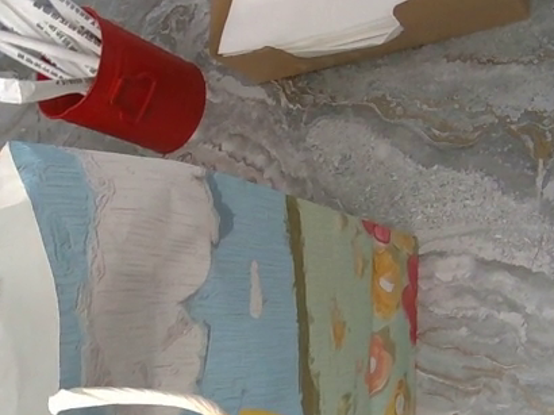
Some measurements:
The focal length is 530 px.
Query: Given the spot at (x=508, y=30) and the spot at (x=197, y=226), return the one farther from the camera.
A: the spot at (x=197, y=226)
B: the spot at (x=508, y=30)
Result: B
Query: Check if the spot at (x=170, y=18) is closer to camera than the spot at (x=39, y=203).
A: Yes
B: No
Result: B
Query: Which one's further back, the spot at (x=442, y=195) or the spot at (x=214, y=92)?
A: the spot at (x=442, y=195)
B: the spot at (x=214, y=92)
Result: B
Query: If you stretched a string from the spot at (x=170, y=18) straight to the spot at (x=214, y=92), how long would it be?
A: 12cm
B: 22cm
Result: A
Query: Find the distance between the spot at (x=134, y=379) and the camera.
A: 14cm
B: 9cm
C: 4cm
D: 6cm
Result: A
